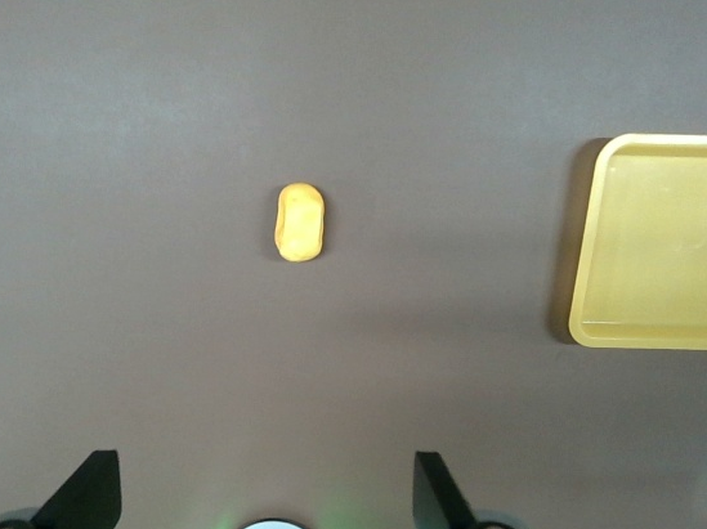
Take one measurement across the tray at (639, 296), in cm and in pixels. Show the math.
True span ≈ 26.0 cm
Edge pixels: (638, 134), (638, 346)
Apparent span = 346 - 134 = 212 px
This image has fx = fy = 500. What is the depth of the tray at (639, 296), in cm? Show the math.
Distance = focal length · true span / apparent span = 500 · 26.0 / 212 = 61.3 cm
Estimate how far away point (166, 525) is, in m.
0.73
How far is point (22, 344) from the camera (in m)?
0.67
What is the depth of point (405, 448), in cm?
69.2
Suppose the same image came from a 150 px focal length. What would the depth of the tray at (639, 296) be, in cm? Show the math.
Distance = focal length · true span / apparent span = 150 · 26.0 / 212 = 18.4 cm
